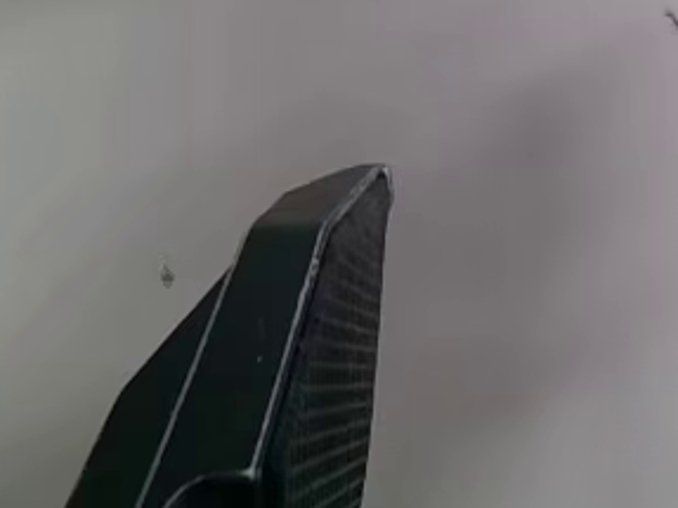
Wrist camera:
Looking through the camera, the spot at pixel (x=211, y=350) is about 6.9 cm away.
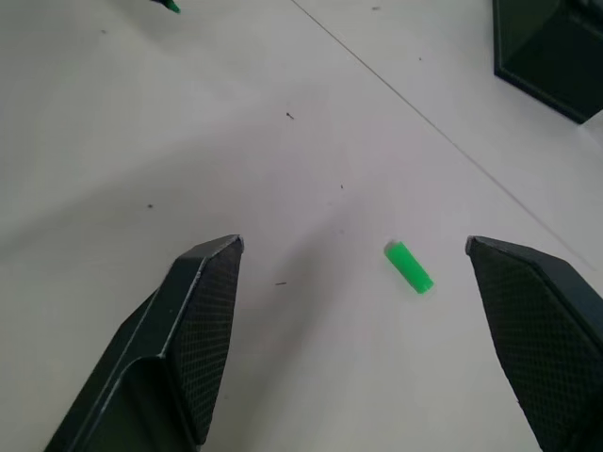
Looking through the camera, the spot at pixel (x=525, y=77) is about 39.9 cm away.
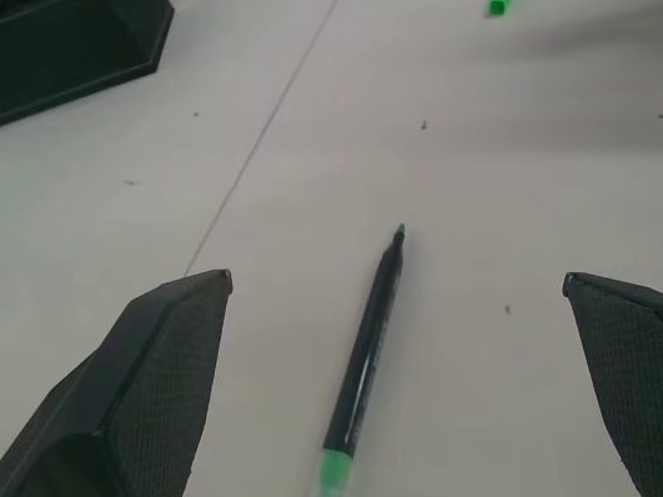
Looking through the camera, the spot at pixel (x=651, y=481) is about 7.2 cm away.
